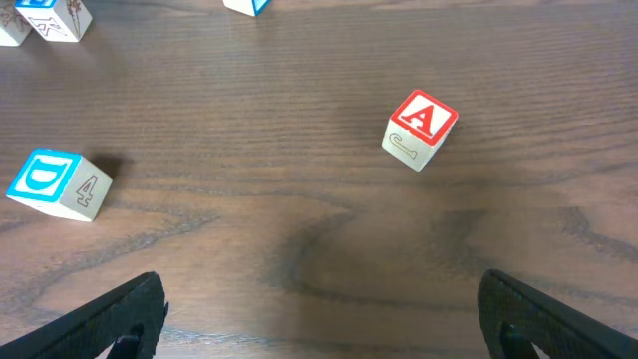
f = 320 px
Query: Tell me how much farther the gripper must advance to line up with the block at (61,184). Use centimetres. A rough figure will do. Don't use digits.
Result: Eight centimetres.
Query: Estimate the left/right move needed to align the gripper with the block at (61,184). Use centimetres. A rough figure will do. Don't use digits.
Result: Thirteen centimetres to the left.
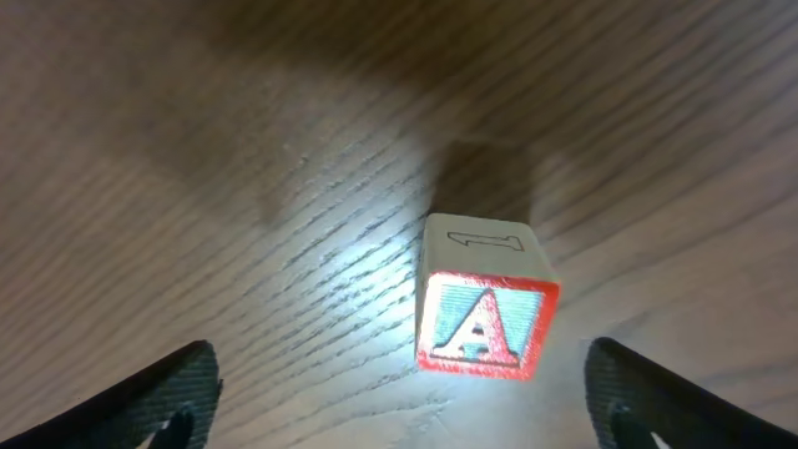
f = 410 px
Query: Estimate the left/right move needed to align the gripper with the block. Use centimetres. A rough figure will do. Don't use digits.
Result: Two centimetres to the right.
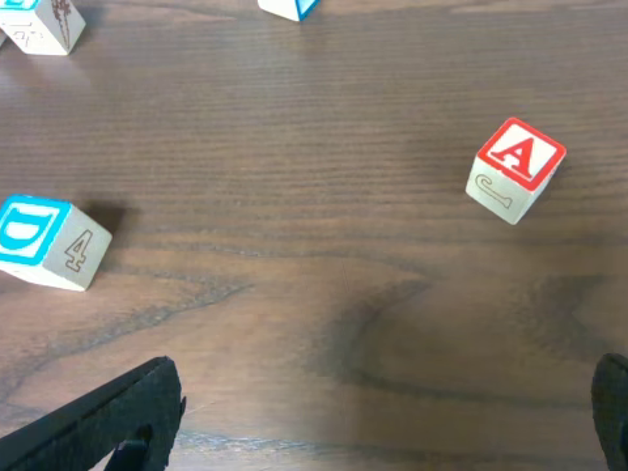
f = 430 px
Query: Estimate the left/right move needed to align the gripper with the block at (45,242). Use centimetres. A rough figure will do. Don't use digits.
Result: Thirteen centimetres to the left.
